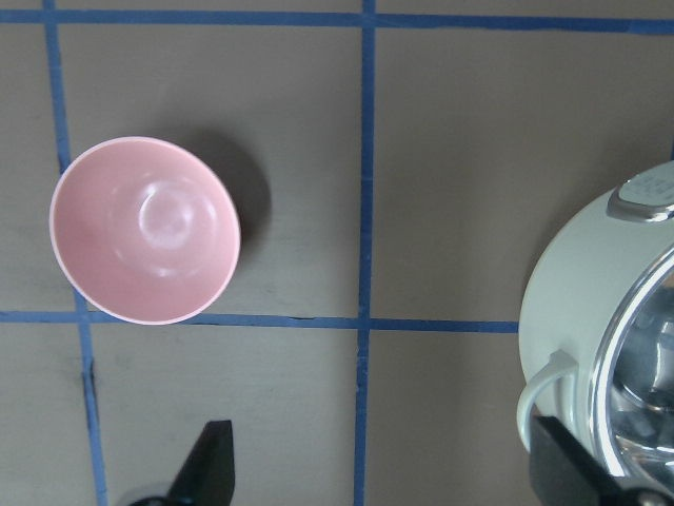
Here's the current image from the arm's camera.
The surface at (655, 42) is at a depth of 36.0 cm.
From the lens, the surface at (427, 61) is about 36.6 cm away.
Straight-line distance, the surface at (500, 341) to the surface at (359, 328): 12.0 cm.
